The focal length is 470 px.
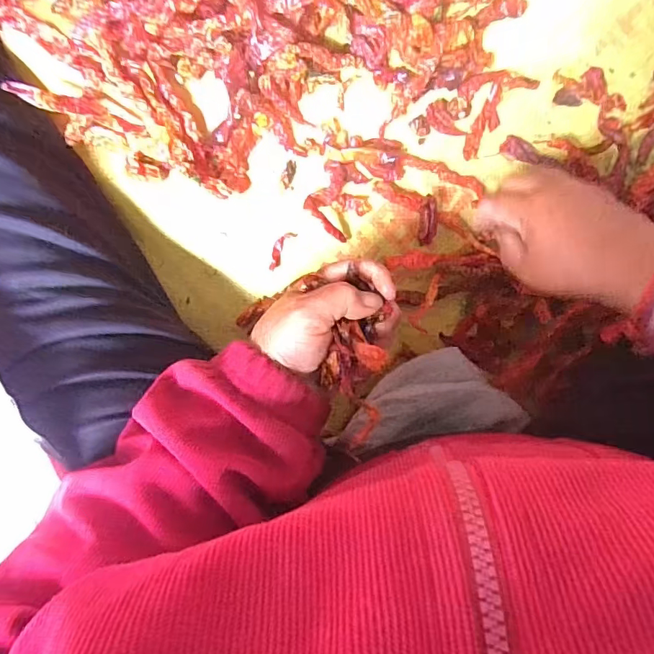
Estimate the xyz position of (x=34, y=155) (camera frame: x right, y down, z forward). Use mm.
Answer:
(-204, -120, 325)

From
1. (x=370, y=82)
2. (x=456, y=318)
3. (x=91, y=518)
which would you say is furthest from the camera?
(x=456, y=318)

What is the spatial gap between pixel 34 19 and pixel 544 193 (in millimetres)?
373

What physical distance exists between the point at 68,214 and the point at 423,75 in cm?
27.1

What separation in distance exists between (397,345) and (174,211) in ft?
0.70

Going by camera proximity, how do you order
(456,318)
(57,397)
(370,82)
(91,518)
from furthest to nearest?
(456,318), (370,82), (57,397), (91,518)

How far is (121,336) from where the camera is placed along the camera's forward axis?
1.034ft

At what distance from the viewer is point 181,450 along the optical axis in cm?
24.5

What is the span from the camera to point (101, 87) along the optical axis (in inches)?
13.36

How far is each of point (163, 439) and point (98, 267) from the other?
0.14 meters

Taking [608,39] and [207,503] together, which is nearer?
[207,503]

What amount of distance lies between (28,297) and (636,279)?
359mm

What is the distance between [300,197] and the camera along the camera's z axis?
1.253 feet

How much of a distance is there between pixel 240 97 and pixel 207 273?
135 mm

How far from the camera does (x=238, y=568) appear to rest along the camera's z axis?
143 mm

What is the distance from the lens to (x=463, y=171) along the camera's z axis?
0.39 meters

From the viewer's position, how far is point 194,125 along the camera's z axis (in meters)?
0.35

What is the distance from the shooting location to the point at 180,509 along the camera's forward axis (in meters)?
0.23

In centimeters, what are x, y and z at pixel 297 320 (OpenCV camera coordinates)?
(-1.7, -0.3, 26.1)

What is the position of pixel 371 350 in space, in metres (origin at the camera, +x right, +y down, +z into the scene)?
(0.025, 0.013, 0.262)

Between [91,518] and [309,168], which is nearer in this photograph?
[91,518]

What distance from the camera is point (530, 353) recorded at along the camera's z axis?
0.39 meters

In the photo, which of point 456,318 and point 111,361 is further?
point 456,318
